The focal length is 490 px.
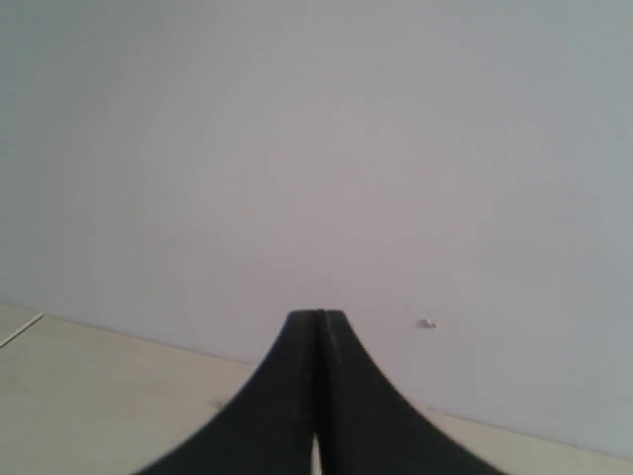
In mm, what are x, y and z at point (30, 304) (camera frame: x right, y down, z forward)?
(-383, 120, 663)

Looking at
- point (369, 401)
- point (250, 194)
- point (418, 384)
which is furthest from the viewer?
point (418, 384)

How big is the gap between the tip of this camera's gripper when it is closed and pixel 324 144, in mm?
457

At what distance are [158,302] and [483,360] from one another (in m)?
0.435

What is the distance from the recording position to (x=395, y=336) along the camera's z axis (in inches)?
25.26

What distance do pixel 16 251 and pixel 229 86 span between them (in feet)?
1.184

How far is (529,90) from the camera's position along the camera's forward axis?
1.728 ft

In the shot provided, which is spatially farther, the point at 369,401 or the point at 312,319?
the point at 312,319

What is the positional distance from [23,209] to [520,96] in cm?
60.7

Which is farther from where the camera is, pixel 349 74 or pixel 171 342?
pixel 171 342

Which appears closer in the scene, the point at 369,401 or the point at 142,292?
the point at 369,401

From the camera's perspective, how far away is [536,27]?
506mm

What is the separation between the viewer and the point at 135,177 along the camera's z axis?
1.947ft

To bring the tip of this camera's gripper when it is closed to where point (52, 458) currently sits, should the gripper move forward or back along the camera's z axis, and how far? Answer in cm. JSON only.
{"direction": "forward", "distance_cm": 33.6}

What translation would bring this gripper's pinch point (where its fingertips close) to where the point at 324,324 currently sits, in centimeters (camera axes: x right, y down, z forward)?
(0.1, -0.8, -1.3)

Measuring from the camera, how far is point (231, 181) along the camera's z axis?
586 mm

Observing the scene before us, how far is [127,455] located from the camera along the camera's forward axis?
18.90 inches

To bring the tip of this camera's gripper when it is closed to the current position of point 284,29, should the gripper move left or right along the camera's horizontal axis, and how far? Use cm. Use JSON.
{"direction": "left", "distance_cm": 3.4}

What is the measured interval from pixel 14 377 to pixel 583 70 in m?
0.697

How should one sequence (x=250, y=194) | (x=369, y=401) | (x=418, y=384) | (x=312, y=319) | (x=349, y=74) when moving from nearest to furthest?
(x=369, y=401), (x=312, y=319), (x=349, y=74), (x=250, y=194), (x=418, y=384)

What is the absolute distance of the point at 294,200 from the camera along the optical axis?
588 mm

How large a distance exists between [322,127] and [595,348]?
0.447 meters

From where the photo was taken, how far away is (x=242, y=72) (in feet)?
1.777

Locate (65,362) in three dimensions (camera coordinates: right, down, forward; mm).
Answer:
(-297, 176, 587)

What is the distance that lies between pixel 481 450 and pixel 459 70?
46.4 cm

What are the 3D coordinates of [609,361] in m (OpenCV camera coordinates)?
(0.379, 0.187, 0.631)

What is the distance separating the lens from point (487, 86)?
52.8cm
